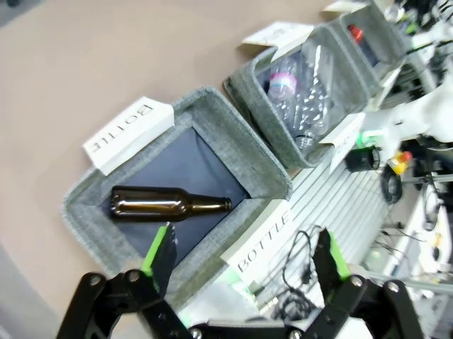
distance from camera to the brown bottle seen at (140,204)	360 millimetres.
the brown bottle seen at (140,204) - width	52 millimetres.
